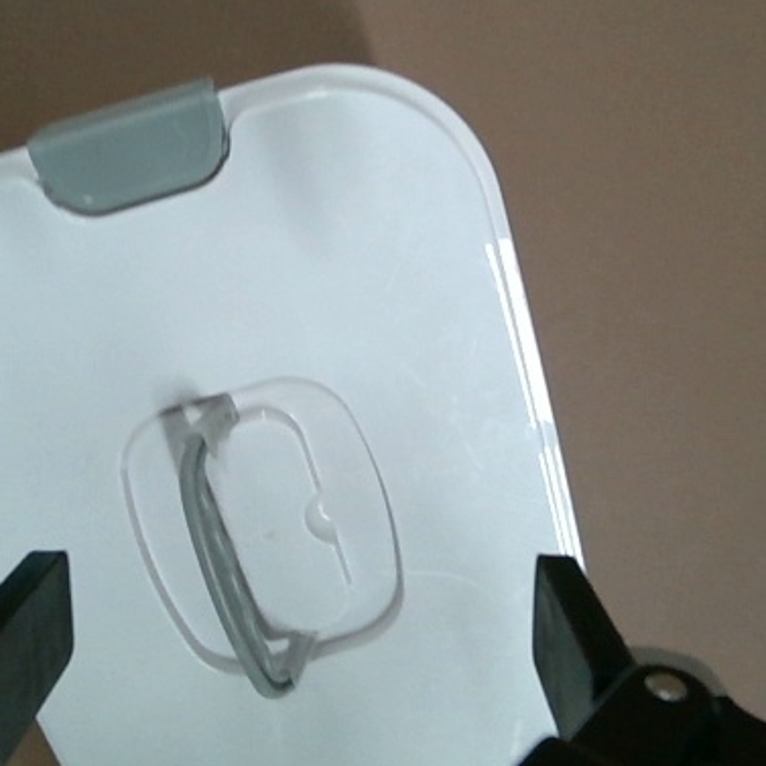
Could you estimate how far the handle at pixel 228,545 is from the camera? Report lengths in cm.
Estimated at 29.8 centimetres.
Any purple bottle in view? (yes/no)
no
